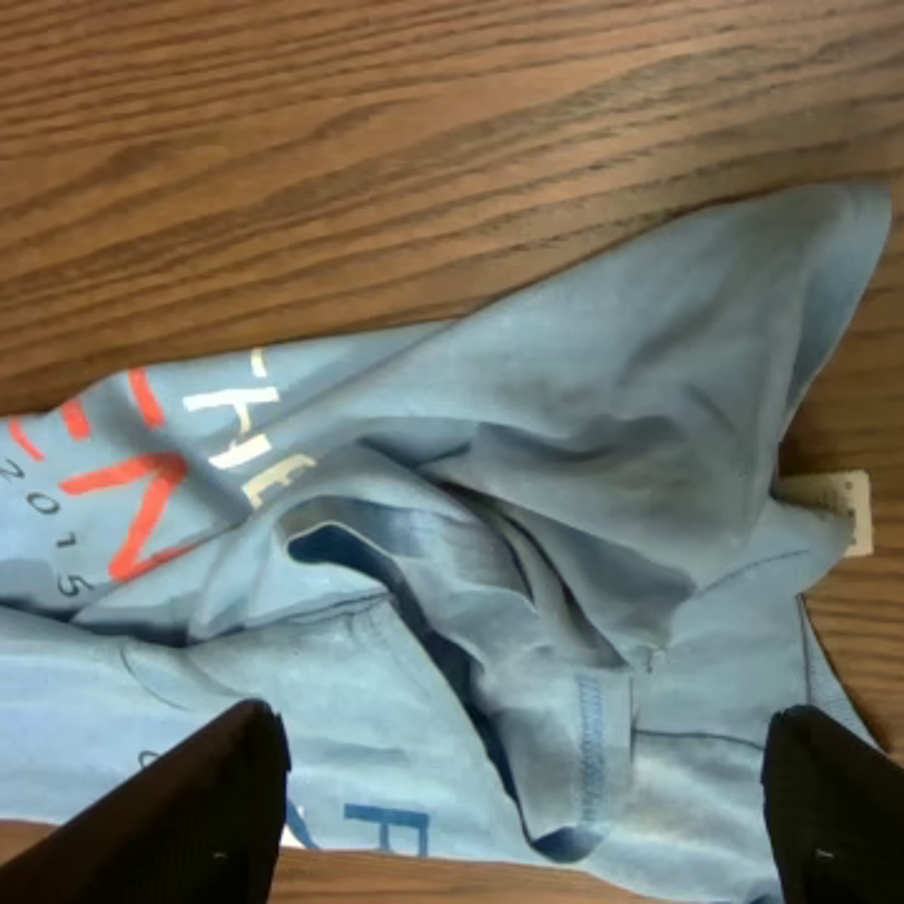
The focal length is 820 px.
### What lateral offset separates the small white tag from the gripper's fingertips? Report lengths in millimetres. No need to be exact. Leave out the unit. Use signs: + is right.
+88

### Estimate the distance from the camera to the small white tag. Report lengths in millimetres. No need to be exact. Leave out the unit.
230

